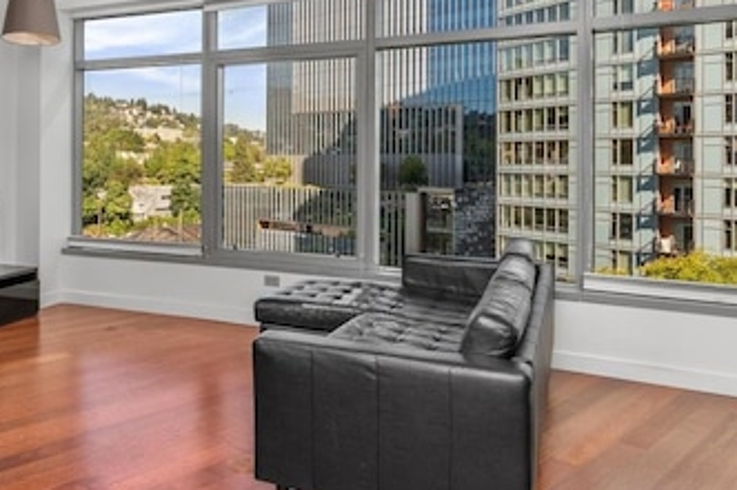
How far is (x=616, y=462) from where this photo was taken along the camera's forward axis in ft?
11.5

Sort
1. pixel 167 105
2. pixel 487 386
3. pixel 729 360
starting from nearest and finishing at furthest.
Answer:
pixel 487 386, pixel 729 360, pixel 167 105

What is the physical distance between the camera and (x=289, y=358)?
2.64 metres

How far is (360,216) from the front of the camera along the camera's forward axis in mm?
5444

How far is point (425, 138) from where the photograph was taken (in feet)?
17.1

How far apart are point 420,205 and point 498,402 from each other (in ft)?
9.76

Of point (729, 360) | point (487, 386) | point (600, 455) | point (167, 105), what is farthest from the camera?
point (167, 105)

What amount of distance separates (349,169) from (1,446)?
3.16 m

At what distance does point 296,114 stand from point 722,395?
3250 mm

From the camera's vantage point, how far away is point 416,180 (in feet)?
17.3

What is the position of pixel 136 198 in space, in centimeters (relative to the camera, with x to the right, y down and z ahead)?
(-205, -40, 606)

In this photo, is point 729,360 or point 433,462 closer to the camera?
point 433,462

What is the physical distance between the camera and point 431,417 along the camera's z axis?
2498 millimetres

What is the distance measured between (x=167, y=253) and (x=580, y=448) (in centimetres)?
358

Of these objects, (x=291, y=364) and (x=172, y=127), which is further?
(x=172, y=127)

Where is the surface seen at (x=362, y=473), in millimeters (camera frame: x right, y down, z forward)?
(-40, 776, 2614)

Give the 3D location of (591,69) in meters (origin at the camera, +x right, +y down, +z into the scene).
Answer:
(1.38, -1.13, 4.78)

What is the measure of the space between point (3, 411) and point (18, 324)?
2026 mm

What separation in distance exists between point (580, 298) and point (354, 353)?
8.70 ft

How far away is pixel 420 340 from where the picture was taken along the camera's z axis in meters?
3.59

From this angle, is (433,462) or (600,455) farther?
(600,455)

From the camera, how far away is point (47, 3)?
4.23 m

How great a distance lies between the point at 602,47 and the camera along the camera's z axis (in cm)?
477
